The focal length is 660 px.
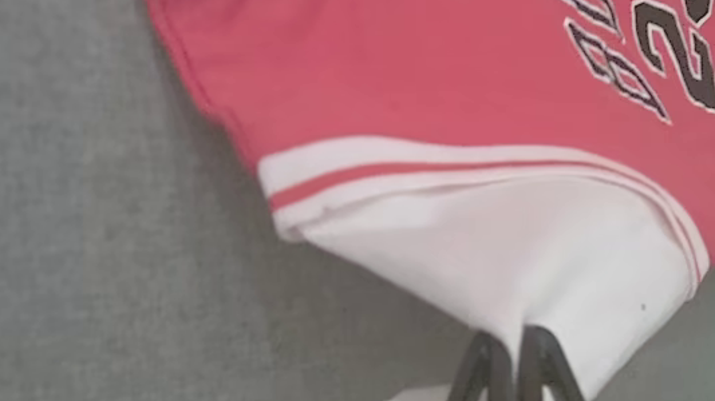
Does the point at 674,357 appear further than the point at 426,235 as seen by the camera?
Yes

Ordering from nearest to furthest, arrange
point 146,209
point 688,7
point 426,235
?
1. point 426,235
2. point 146,209
3. point 688,7

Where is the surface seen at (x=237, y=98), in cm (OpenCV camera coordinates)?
(-2.6, -2.3, 16.4)

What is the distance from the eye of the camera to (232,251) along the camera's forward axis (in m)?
0.168

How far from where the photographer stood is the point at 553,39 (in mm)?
236

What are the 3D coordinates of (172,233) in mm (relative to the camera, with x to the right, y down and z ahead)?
(-41, 8, 161)

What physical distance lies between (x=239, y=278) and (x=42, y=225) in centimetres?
4.2

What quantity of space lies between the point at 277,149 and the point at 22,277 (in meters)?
0.055

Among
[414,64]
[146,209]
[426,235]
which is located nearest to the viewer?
[426,235]

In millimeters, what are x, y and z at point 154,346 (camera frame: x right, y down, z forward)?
(-44, 33, 155)

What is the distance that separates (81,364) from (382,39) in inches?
4.36

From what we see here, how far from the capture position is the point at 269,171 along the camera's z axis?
5.77 inches

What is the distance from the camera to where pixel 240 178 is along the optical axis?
0.172m

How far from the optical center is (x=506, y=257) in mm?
130

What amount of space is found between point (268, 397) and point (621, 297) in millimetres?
91

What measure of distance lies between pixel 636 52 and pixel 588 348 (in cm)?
19.8

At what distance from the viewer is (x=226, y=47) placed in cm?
16.9

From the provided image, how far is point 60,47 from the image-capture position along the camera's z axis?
0.155 meters

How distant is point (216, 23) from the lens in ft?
0.555

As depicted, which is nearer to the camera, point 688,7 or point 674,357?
point 674,357

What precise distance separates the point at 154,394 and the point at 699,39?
1.021 feet

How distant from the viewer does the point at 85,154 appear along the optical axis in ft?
0.504

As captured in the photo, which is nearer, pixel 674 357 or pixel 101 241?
pixel 101 241
